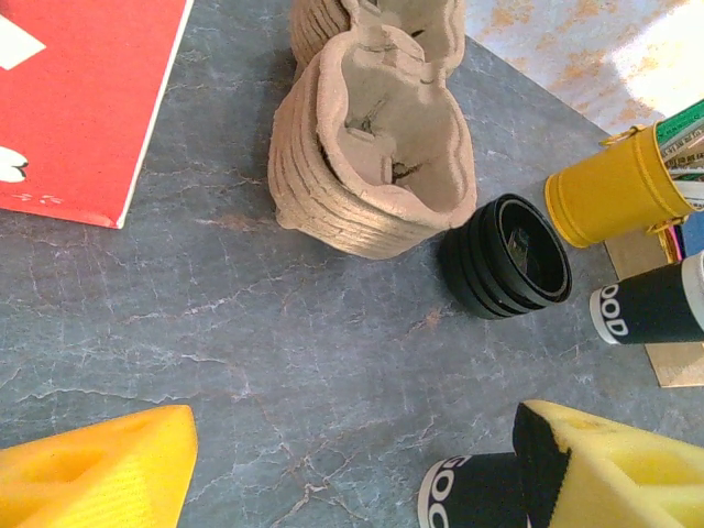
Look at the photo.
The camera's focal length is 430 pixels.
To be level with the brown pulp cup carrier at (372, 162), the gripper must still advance 0.197 m.
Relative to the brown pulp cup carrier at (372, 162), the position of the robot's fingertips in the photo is lower.
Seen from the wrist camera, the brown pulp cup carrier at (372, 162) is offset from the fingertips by 0.011 m to the right.
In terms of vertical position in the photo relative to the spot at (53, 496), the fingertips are further up.
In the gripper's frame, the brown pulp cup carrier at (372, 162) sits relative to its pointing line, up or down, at 0.013 m up.
